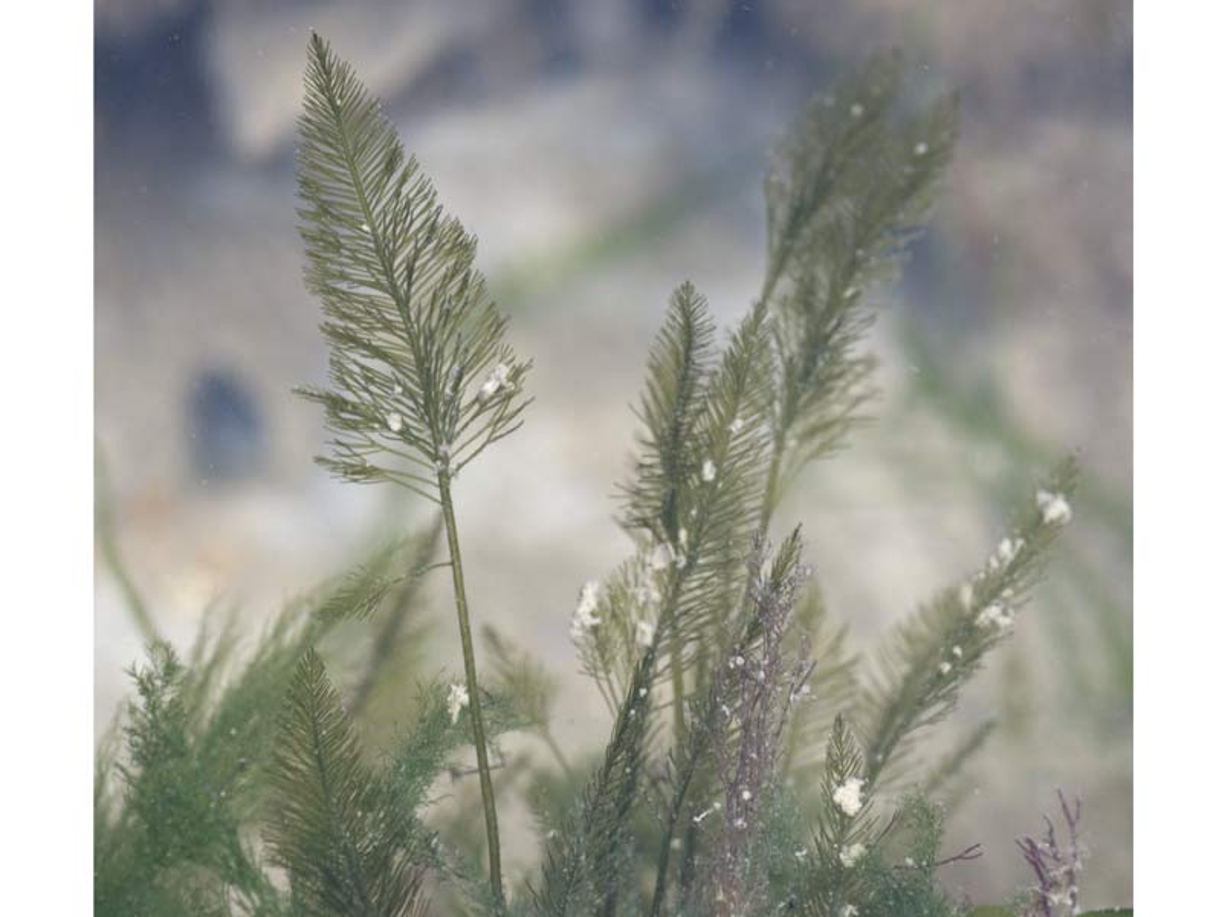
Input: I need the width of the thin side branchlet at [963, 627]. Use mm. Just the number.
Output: 11
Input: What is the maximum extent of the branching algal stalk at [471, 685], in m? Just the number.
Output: 0.058
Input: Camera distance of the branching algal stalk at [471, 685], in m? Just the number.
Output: 0.298
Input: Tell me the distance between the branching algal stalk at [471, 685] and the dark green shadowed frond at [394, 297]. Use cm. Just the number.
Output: 5.2
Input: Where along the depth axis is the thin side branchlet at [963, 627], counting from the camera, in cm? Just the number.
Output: 31.2
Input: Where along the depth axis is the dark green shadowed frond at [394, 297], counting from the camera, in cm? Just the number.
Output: 29.5
